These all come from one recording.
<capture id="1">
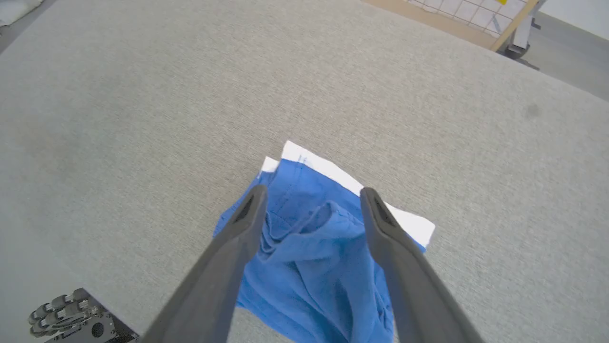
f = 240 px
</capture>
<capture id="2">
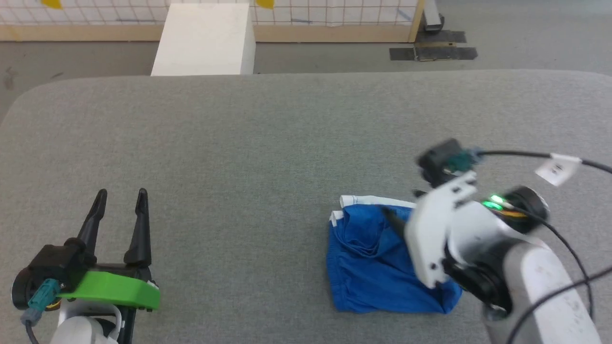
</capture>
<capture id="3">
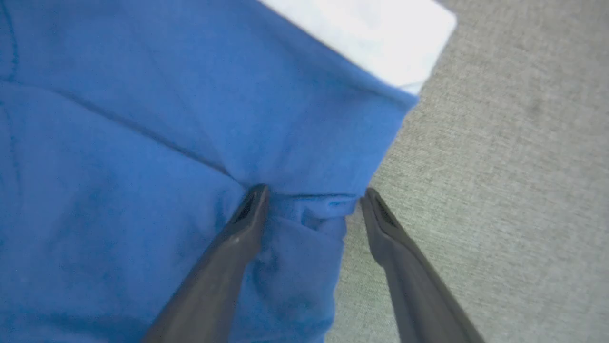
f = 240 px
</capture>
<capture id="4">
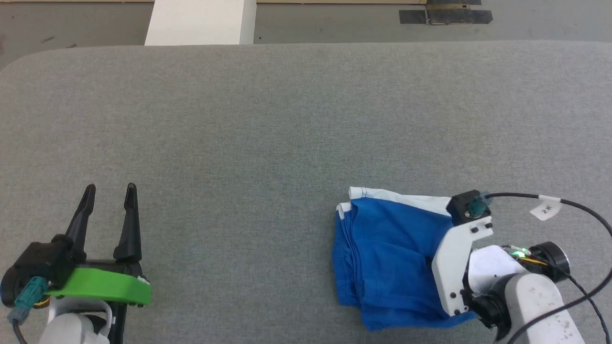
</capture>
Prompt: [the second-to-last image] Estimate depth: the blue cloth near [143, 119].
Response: 10.2 centimetres from the camera.

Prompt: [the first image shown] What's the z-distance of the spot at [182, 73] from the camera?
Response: Roughly 28.8 centimetres.

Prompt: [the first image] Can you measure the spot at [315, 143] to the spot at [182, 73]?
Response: I get 19.1 centimetres.

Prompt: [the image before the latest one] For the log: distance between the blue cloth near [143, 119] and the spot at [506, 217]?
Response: The distance is about 16.4 centimetres.

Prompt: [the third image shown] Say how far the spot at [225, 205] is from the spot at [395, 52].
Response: Roughly 9.4 centimetres.

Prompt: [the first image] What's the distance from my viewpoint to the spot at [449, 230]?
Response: Its depth is about 21.8 centimetres.

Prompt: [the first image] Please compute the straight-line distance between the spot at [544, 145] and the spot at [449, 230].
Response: It comes to 15.5 centimetres.

